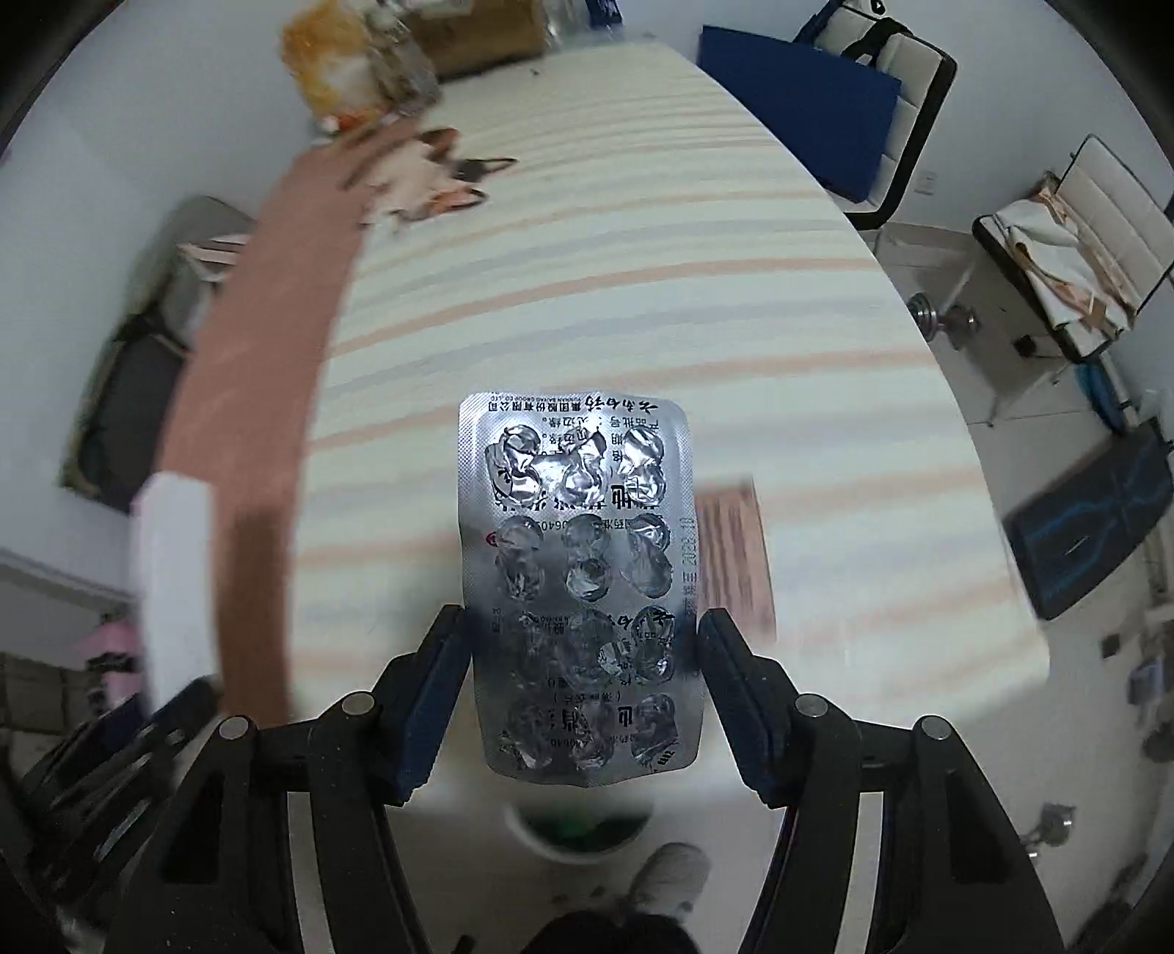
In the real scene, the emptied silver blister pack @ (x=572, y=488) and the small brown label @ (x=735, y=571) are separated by 12 cm, point to point.
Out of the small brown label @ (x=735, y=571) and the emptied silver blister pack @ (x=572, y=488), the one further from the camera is the small brown label.
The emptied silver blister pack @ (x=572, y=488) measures 6 cm across.
